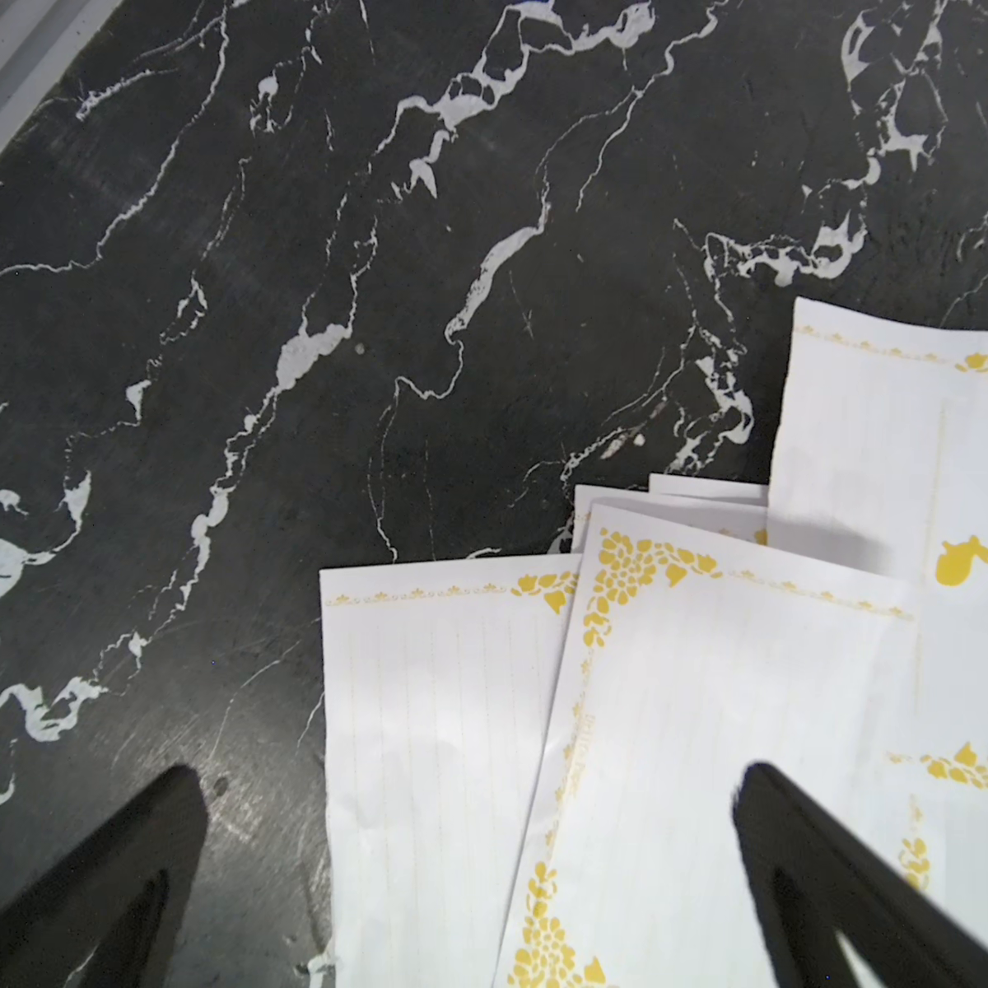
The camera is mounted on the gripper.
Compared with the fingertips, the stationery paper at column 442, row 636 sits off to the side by 0.01 m left.
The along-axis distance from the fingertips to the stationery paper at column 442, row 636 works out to 0.07 m.
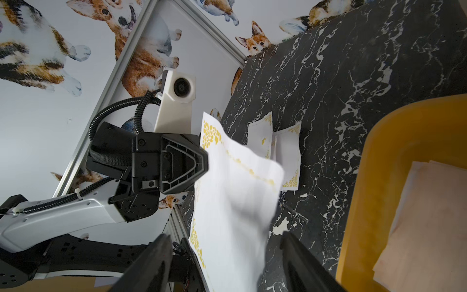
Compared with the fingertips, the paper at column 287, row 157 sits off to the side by 0.13 m right.
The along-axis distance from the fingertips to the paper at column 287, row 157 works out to 0.25 m.
